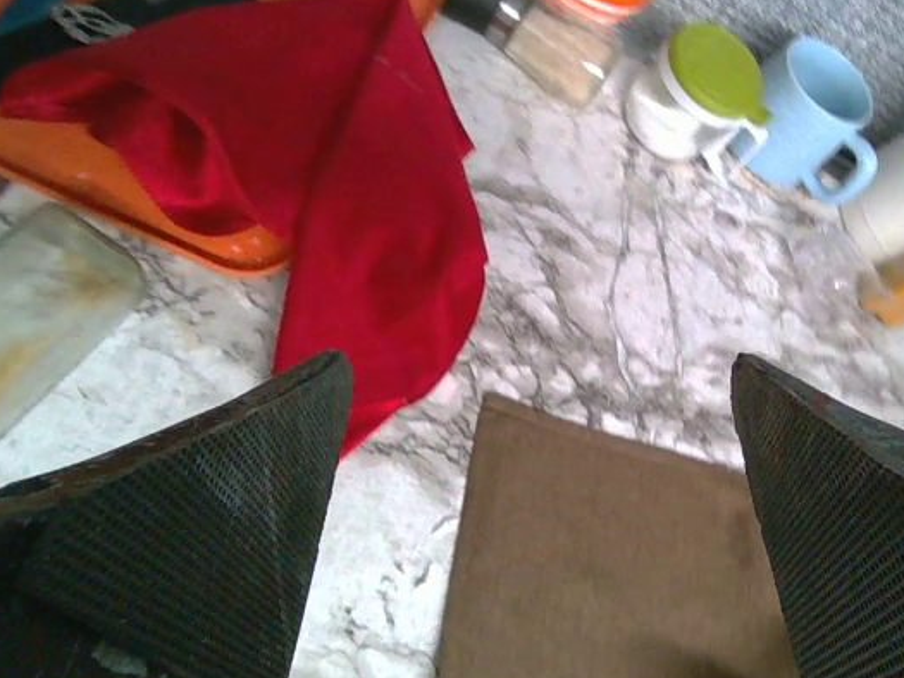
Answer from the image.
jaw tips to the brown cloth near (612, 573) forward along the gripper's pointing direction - 4.5 centimetres.
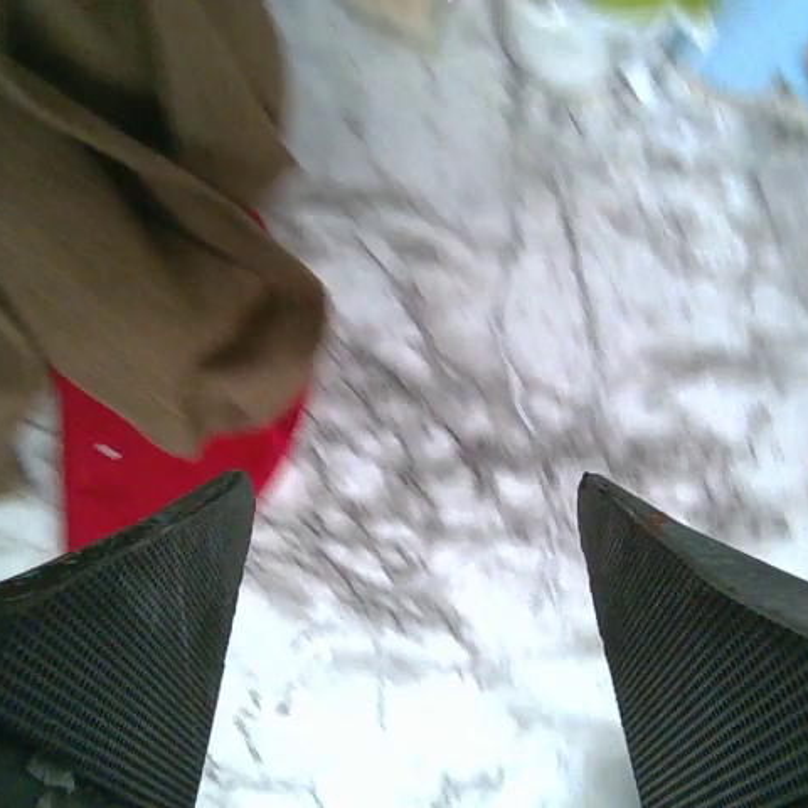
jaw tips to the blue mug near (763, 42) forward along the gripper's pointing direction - 30.4 centimetres.
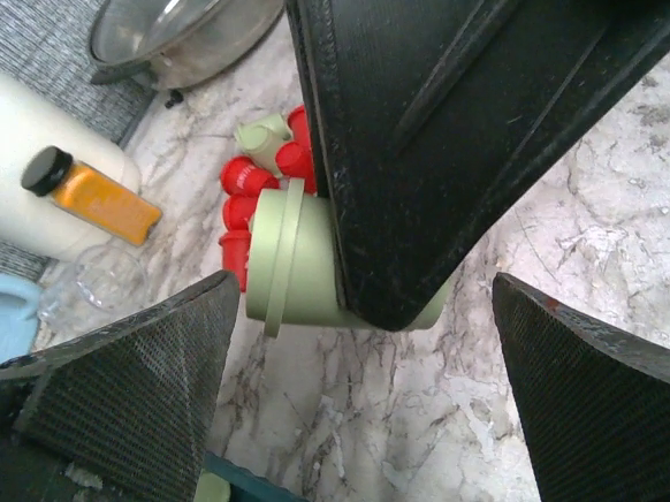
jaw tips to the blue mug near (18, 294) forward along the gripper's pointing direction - 12.6 centimetres.
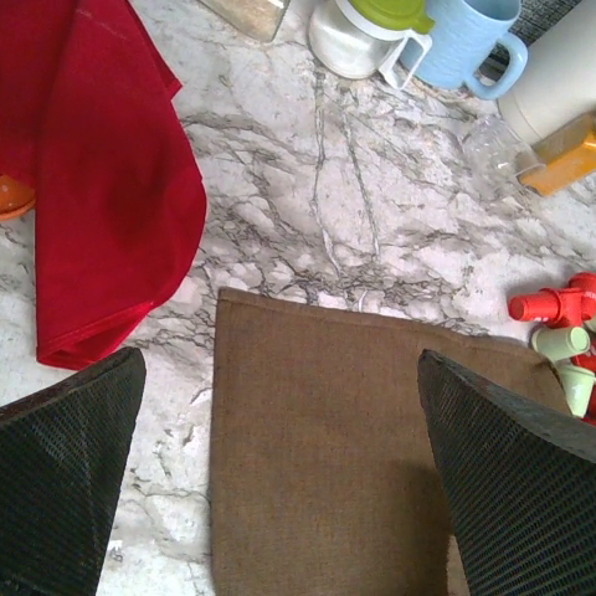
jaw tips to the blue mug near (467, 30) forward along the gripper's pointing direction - 39.8 centimetres.
